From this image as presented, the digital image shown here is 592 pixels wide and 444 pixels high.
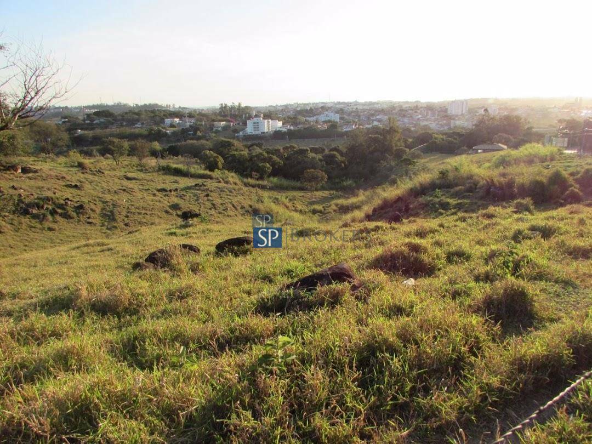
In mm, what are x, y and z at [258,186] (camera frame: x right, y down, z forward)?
(-2460, -2353, 24984)

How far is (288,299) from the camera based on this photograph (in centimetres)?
346

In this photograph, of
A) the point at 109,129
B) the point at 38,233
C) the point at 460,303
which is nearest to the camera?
the point at 460,303

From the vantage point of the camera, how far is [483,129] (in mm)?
38688

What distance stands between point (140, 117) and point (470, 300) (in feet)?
244

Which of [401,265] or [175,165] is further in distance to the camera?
[175,165]

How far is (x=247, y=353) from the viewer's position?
99.3 inches

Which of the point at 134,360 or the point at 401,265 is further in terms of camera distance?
the point at 401,265

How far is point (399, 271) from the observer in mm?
4359

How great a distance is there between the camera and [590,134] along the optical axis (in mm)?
14477

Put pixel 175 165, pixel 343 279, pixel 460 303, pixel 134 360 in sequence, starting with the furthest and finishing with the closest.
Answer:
pixel 175 165
pixel 343 279
pixel 460 303
pixel 134 360

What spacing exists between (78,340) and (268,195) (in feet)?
63.8

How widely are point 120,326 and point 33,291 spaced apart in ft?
7.72

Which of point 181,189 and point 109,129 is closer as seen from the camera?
point 181,189

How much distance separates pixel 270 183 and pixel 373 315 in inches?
927

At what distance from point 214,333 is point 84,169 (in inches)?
808

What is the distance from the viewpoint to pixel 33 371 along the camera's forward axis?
99.7 inches

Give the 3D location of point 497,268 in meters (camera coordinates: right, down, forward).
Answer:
(2.08, 0.48, 3.94)

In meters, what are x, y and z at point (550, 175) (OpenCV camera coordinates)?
(6.16, -1.12, 9.23)

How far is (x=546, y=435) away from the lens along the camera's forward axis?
1.73m

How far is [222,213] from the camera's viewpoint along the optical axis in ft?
57.1

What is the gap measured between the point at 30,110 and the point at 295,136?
5426cm

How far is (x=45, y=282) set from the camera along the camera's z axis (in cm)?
581
